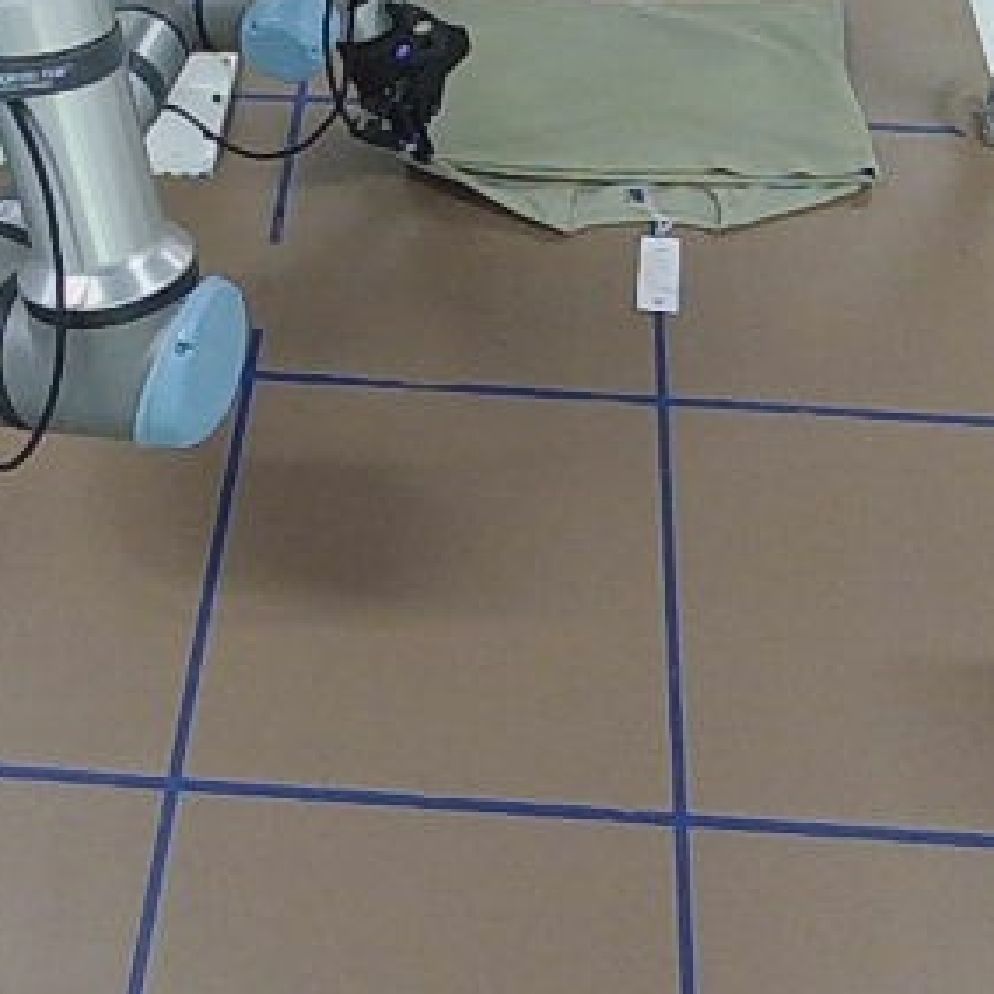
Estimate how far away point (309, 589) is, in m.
1.11
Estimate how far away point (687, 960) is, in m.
0.95
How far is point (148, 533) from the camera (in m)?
1.15
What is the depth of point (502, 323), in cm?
128.6
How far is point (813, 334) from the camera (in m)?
1.29
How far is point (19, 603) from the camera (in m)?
1.11
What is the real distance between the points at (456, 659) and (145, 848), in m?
0.29
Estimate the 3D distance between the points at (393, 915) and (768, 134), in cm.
93.3
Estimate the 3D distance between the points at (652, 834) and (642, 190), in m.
0.69
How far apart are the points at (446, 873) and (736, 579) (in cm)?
35.6
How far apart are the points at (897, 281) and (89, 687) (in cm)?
88.0
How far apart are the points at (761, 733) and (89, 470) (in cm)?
63.2
